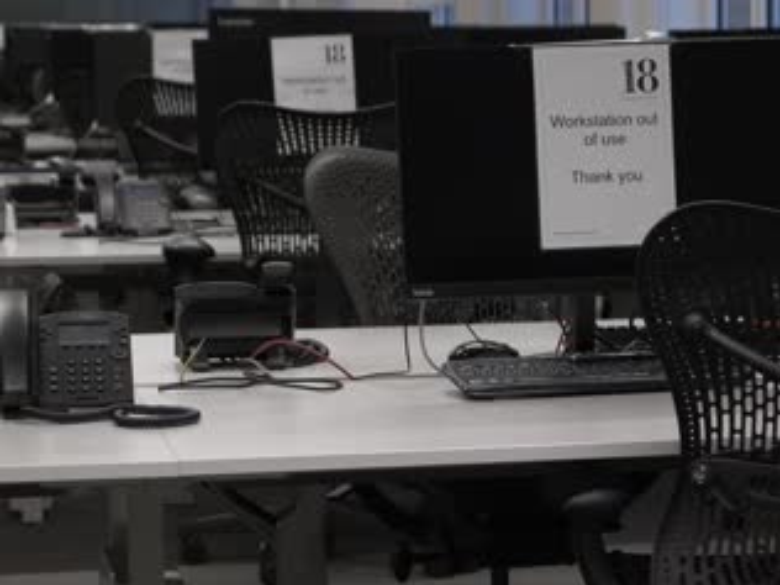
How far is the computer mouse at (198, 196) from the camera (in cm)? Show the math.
Opposite edges: (179, 196), (216, 196)
Physical size across the line of sight ≈ 11.1 cm
Apparent size = 216 - 179 = 37 px
Focal length ≈ 2090 px
Distance = focal length · physical size / apparent size = 2090 · 11.1 / 37 = 627.0 cm
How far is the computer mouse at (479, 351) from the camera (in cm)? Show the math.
Opposite edges: (448, 356), (519, 352)
Physical size across the line of sight ≈ 11.9 cm
Apparent size = √((519 - 448)² + (356 - 352)²) = 71 px
Distance = focal length · physical size / apparent size = 2090 · 11.9 / 71 = 350.3 cm
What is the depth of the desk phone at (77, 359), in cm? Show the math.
Opposite edges: (33, 361), (132, 360)
Physical size across the line of sight ≈ 13.6 cm
Apparent size = √((132 - 33)² + (361 - 360)²) = 99 px
Distance = focal length · physical size / apparent size = 2090 · 13.6 / 99 = 287.1 cm
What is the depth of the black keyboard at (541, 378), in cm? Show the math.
Opposite edges: (448, 380), (664, 370)
Physical size across the line of sight ≈ 32.3 cm
Apparent size = √((664 - 448)² + (380 - 370)²) = 216 px
Distance = focal length · physical size / apparent size = 2090 · 32.3 / 216 = 312.5 cm
